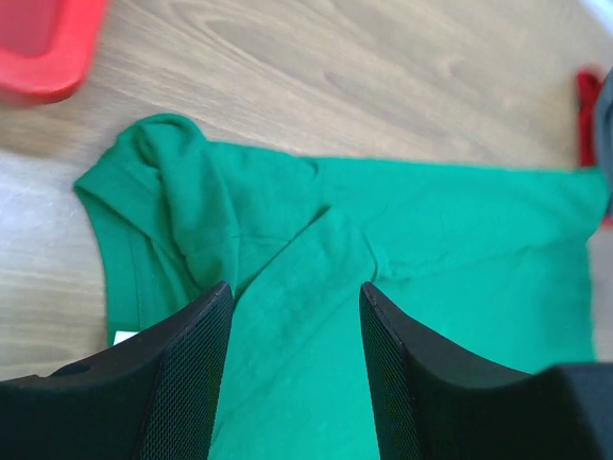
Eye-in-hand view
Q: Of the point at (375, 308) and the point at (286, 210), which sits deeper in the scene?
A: point at (286, 210)
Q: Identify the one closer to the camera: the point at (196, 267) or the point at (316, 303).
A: point at (196, 267)
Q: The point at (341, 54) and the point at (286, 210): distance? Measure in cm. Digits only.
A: 14.4
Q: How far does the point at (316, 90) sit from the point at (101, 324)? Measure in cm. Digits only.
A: 21.8
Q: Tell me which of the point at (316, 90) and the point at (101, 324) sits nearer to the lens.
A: point at (101, 324)
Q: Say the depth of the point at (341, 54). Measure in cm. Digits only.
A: 33.4
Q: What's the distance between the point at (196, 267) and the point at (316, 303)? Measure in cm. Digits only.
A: 9.0
